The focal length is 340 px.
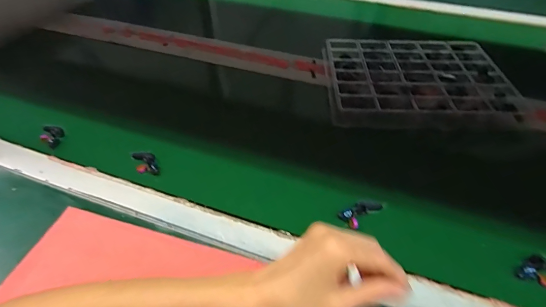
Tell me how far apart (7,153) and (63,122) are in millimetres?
85

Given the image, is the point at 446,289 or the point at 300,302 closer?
the point at 300,302

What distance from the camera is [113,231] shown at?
1.295 ft

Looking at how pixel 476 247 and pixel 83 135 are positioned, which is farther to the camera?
pixel 83 135

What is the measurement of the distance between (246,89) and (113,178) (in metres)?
0.94

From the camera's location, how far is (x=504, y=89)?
0.56 meters

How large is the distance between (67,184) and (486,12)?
91.7 cm

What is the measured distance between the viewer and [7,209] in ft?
1.45

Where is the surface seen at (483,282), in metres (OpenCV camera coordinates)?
(0.232, 0.143, 0.380)

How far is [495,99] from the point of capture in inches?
21.00

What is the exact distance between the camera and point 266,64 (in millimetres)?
647

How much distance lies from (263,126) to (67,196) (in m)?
1.02

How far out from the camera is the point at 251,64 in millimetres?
654

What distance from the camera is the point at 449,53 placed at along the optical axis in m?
0.64

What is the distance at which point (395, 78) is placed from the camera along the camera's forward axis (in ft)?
1.88

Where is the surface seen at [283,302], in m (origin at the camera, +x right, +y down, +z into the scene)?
(0.008, 0.106, 0.246)

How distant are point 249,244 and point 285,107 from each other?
1.05m

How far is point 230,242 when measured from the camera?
1.290 ft

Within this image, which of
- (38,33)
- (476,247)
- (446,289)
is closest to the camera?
(446,289)

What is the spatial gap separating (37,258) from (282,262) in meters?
0.29

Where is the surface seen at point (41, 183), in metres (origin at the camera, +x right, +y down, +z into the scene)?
(-0.307, 0.040, 0.457)

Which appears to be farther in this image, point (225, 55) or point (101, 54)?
point (101, 54)

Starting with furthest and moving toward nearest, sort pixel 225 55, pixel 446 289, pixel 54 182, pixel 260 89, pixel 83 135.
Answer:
pixel 260 89 → pixel 225 55 → pixel 83 135 → pixel 54 182 → pixel 446 289
